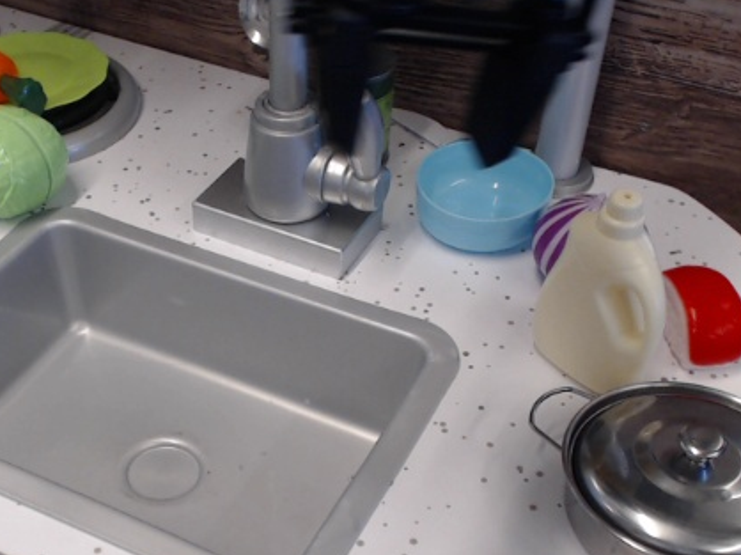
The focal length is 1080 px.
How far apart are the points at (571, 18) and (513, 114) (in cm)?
3.4
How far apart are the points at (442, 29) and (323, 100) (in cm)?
4.3
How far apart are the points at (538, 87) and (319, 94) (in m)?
0.07
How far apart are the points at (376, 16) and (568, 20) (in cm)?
6.2
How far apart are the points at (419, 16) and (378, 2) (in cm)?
1.4
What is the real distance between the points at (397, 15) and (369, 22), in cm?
0.9
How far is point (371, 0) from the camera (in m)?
0.34
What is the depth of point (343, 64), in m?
0.34
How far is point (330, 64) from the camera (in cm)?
33.8
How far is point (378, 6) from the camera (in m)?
0.34
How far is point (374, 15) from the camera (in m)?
0.34
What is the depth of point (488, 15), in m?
0.35
